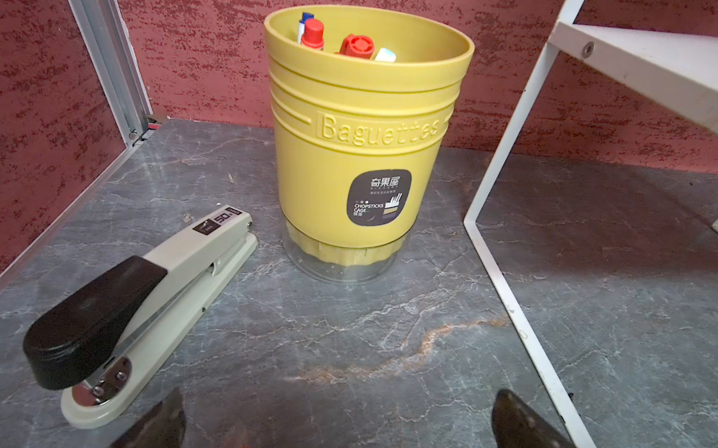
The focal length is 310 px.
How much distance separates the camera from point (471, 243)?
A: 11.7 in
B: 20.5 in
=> A: 11.7 in
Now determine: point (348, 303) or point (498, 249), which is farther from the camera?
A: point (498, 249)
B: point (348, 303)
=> A: point (498, 249)
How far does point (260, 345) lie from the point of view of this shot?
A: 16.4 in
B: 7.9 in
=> B: 7.9 in
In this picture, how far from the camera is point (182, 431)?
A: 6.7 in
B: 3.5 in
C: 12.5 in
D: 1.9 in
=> B: 3.5 in
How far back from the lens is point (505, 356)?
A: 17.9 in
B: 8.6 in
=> B: 8.6 in
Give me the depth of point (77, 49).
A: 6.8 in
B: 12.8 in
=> B: 12.8 in
